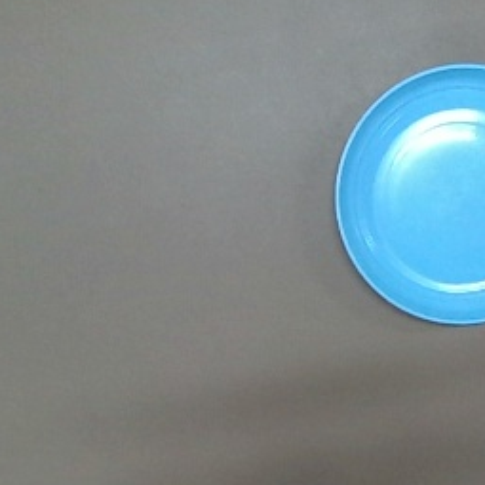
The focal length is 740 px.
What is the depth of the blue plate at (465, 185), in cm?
56.3
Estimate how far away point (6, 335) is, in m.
0.60
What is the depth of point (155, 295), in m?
0.59
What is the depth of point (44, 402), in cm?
60.6
